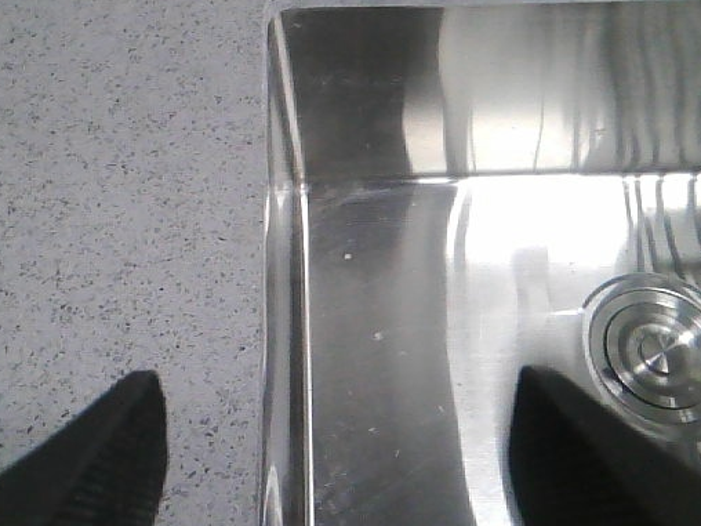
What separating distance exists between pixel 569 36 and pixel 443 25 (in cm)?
8.6

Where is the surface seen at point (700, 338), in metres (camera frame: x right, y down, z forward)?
(0.275, 0.060, 0.545)

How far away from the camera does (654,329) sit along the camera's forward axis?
54.9 centimetres

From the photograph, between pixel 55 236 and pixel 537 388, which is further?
pixel 55 236

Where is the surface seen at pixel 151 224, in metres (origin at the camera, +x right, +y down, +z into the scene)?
(-0.099, -0.019, 0.339)

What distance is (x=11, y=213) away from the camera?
34.1cm

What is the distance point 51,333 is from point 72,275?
0.03 metres

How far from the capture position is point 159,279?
326 millimetres

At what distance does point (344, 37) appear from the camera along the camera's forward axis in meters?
0.42

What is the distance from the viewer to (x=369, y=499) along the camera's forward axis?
0.48 m

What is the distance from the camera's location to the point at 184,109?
0.37m

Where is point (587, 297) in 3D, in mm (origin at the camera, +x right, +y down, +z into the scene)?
(192, 28, 557)

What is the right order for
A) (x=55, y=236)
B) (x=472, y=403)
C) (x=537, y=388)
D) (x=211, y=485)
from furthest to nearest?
(x=472, y=403) > (x=55, y=236) > (x=211, y=485) > (x=537, y=388)

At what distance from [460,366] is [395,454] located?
83 millimetres

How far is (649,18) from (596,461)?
0.42 m

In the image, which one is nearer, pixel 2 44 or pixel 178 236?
pixel 178 236

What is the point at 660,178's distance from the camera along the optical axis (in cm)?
60.2

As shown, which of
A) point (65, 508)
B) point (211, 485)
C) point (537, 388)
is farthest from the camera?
point (211, 485)

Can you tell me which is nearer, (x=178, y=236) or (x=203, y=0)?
(x=178, y=236)

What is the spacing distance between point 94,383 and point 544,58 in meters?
0.35

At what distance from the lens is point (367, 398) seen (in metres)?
0.51

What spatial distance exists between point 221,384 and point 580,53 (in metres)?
0.33

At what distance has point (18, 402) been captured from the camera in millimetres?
299
